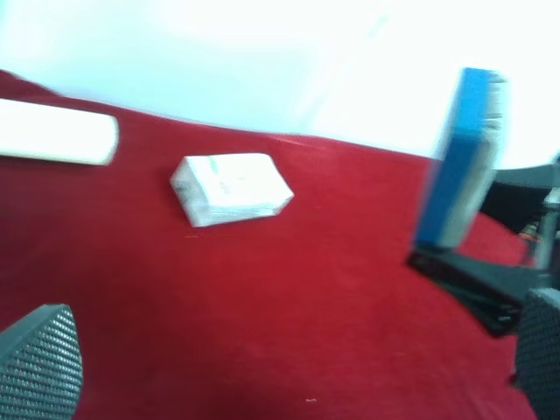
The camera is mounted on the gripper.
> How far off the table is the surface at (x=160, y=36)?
Its height is 95 mm.
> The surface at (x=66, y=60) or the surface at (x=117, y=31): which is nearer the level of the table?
It's the surface at (x=66, y=60).
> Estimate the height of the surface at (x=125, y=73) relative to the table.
Its height is 40 mm.
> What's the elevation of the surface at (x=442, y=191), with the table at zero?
Its height is 273 mm.
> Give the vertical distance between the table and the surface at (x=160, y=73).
It's 51 mm up.
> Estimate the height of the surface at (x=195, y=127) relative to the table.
It's 0 mm up.
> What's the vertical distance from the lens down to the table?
The camera is at 398 mm.
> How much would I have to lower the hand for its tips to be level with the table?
I'd estimate 309 mm.
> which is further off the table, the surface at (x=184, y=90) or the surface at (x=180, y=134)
The surface at (x=184, y=90) is higher.
